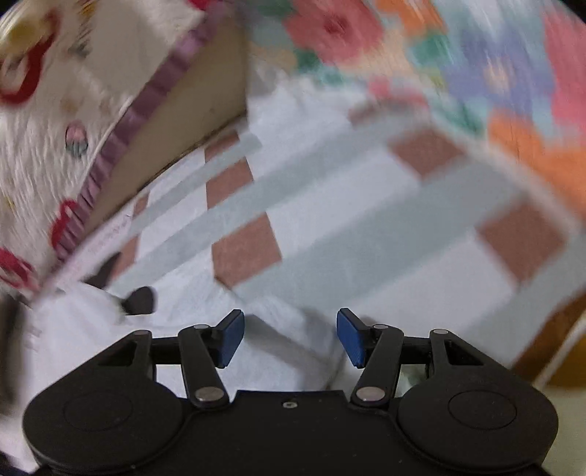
If I'm looking through this camera, how far away is the spot at (279, 354)?
Answer:
6 in
Compute the depth of the spot at (118, 165) in camera coordinates.
Answer:
18 in
How much farther away does the spot at (297, 49) sit than the spot at (279, 378)?
Answer:
9 in
For this image, determine the depth of the spot at (328, 89).
Answer:
13 in
What's the z-distance of the spot at (256, 129) from the camera?
Answer:
15 in
What is the distance between the spot at (279, 354) and the spot at (328, 89), measured point to point?
Answer:
14 in
